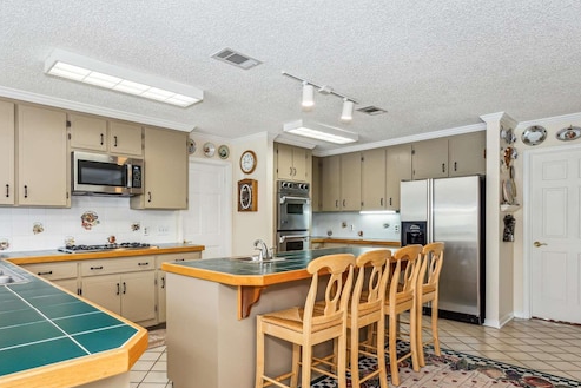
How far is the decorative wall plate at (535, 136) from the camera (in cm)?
444.1
